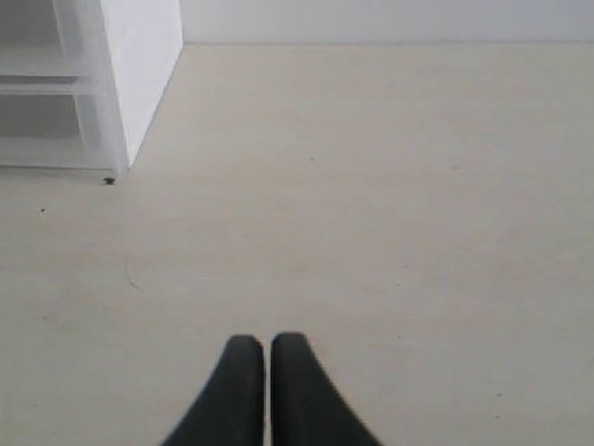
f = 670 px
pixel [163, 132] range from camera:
54 cm
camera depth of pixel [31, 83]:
44 cm
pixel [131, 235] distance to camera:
43 cm
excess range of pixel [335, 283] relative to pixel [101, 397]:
6 cm
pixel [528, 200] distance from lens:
46 cm
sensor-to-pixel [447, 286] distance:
39 cm
